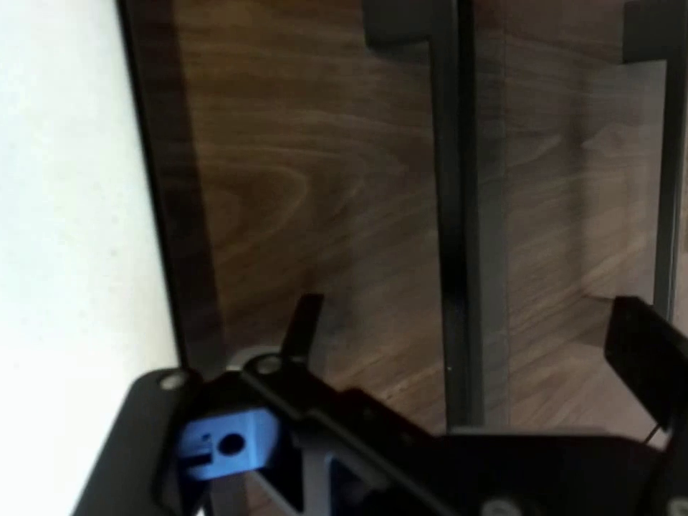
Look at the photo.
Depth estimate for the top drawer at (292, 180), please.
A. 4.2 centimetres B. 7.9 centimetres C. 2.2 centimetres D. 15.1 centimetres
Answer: D
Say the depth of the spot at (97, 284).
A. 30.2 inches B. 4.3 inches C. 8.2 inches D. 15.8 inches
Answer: B
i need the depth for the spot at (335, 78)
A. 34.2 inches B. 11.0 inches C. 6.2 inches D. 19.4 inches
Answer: C
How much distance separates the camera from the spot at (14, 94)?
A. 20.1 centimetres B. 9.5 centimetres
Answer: B
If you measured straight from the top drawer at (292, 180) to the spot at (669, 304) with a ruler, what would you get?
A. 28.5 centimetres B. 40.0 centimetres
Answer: A
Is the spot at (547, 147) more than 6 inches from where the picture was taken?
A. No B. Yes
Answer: B
